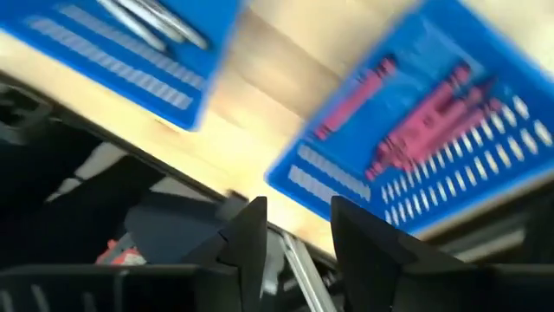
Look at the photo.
To center on the stray pink crayon located at <385, 69>, the arm must translate right.
Seen from the camera, the stray pink crayon located at <385, 69> lies at a depth of 188mm.
